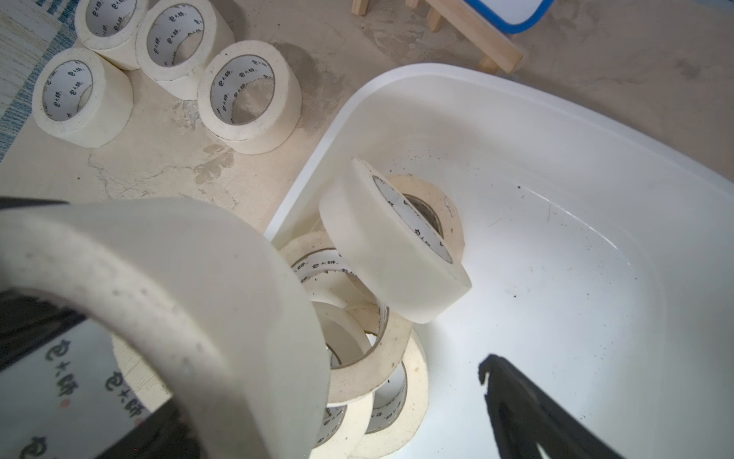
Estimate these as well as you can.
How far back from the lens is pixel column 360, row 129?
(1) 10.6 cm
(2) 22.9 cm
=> 2
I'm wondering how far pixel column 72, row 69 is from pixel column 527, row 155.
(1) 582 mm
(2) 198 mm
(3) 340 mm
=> 1
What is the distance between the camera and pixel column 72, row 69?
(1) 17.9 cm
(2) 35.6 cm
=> 2
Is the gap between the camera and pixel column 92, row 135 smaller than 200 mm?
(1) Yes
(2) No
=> 2
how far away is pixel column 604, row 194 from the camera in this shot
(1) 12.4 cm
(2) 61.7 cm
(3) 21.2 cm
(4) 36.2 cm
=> 3
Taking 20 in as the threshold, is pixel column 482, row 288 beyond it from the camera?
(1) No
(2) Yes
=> 1
